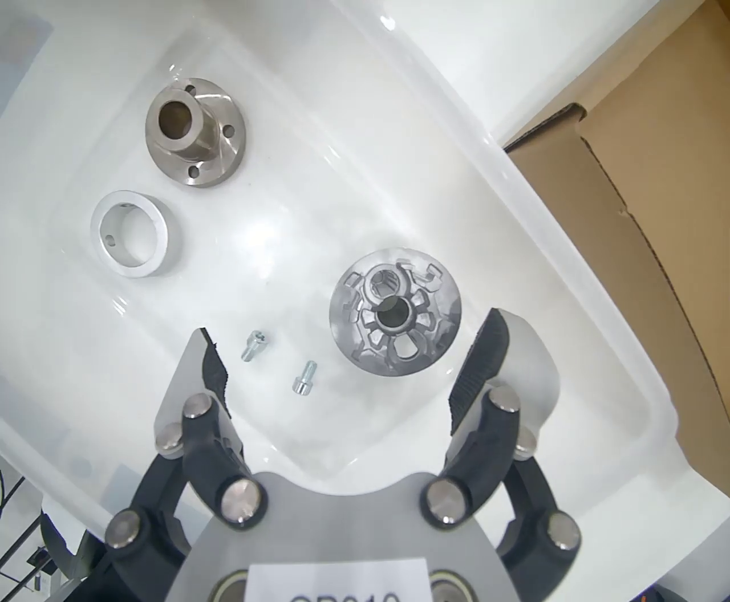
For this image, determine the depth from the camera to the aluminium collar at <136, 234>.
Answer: The depth is 17.6 centimeters.
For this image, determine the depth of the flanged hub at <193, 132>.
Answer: The depth is 13.7 centimeters.
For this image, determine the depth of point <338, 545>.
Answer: The depth is 4.9 centimeters.
